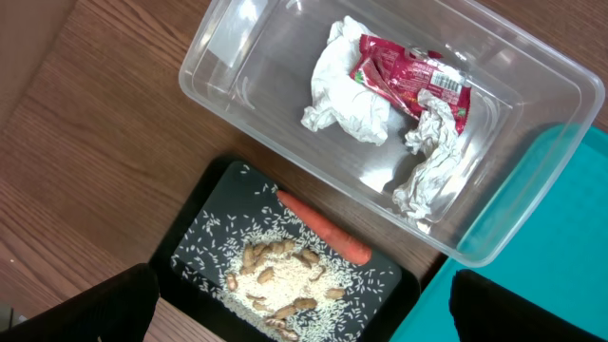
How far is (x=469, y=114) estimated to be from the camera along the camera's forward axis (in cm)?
34.8

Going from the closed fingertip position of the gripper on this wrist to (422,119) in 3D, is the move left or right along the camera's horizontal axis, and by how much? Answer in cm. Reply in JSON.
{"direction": "right", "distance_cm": 11.8}

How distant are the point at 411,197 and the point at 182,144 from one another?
0.272 metres

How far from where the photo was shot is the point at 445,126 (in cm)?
30.2

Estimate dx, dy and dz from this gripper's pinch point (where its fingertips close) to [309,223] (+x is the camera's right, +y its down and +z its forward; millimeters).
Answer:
(6, 25, 255)

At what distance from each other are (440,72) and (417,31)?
5.5 cm

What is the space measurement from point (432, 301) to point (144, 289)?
36.4 centimetres

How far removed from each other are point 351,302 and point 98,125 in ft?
1.254

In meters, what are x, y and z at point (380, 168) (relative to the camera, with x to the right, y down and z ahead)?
(0.088, -0.004, 0.360)

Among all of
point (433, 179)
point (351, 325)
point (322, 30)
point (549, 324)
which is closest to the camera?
point (549, 324)

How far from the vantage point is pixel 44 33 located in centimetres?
37.1

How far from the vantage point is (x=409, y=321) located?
1.218ft

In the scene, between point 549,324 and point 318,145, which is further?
point 318,145

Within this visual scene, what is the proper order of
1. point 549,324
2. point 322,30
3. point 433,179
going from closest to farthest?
point 549,324 → point 433,179 → point 322,30

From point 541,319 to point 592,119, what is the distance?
0.857 feet

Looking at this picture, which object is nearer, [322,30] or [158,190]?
[322,30]

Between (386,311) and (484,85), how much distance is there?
28.5 centimetres

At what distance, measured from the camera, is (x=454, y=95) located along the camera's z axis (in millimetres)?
319

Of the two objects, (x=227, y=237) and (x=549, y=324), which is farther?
(x=227, y=237)

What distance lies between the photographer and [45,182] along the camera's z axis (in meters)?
0.392

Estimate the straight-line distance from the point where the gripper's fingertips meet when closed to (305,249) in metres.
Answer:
0.282

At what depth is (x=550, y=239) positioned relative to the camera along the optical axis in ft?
1.164

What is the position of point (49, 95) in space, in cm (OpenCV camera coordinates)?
(-32.1, -9.7, 38.4)

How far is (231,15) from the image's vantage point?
28.0cm

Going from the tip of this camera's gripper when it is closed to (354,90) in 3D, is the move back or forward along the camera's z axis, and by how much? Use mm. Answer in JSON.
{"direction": "forward", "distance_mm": 229}

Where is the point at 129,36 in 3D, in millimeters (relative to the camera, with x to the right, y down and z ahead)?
(-214, -165, 372)

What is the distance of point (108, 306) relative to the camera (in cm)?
7.3
